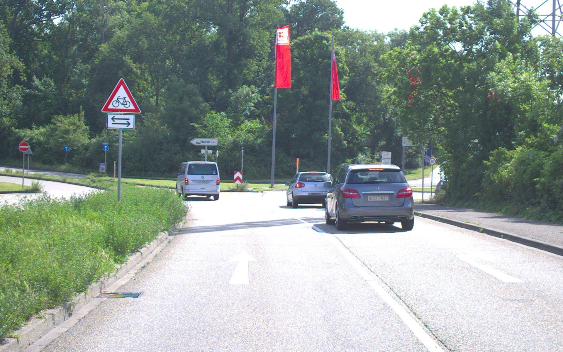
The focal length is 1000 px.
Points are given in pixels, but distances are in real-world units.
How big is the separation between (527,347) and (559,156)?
74.5 feet

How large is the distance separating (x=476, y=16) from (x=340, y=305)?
1262 inches

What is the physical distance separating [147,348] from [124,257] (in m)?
5.01

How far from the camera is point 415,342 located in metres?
9.10

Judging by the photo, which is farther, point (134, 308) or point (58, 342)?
point (134, 308)

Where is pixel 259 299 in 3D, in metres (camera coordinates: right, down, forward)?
(-0.24, 1.52, 12.02)

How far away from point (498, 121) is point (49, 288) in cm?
3012

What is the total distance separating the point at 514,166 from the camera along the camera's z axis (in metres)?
32.3

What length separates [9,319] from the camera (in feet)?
26.6

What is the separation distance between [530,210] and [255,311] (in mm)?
19609

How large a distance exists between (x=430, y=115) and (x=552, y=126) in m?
6.97

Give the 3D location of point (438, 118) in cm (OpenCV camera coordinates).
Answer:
(641, -217, 4058)

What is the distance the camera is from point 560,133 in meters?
34.8

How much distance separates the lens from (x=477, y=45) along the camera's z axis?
39.7m

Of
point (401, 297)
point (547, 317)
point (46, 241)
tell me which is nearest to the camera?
point (547, 317)

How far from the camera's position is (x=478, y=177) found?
3720cm

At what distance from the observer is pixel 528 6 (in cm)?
4662

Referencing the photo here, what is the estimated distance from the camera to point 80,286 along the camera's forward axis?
1043cm

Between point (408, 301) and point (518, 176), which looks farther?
point (518, 176)

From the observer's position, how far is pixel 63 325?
30.0 feet

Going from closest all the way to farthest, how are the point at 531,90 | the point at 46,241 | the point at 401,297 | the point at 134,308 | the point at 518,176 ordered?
1. the point at 134,308
2. the point at 401,297
3. the point at 46,241
4. the point at 518,176
5. the point at 531,90

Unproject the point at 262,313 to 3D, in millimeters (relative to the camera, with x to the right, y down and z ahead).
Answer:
(-183, 1530, 10952)

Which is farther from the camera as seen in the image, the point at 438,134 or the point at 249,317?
the point at 438,134
